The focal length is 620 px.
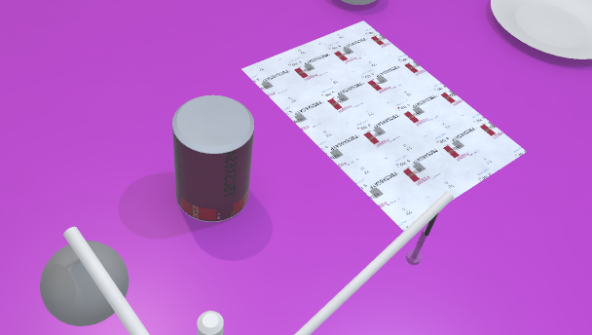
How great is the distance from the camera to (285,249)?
0.615m

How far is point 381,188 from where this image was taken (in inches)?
26.77

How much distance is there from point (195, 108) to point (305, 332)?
29.2cm

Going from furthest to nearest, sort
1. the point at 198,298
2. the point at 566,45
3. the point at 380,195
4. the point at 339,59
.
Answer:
the point at 566,45, the point at 339,59, the point at 380,195, the point at 198,298

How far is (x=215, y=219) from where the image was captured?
62.0cm

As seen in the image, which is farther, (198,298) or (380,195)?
(380,195)

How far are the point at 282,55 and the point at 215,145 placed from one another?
299 mm

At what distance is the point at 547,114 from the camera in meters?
0.793

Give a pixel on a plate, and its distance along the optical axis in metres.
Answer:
(555,19), 0.933 metres

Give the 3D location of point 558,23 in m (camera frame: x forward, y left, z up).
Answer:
(0.927, -0.394, 0.216)

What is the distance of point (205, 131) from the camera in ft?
1.823

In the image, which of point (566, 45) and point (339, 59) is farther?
point (566, 45)

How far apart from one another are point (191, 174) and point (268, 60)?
0.275 m

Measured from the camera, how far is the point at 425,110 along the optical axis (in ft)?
2.531

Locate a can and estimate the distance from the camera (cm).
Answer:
[212,157], 55.0 cm

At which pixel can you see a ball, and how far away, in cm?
[77,286], 39.9 cm

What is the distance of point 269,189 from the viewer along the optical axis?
26.08 inches

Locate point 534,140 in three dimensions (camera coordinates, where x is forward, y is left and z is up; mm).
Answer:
(758, -291, 33)

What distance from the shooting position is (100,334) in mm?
538

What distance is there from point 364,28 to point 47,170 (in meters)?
0.462
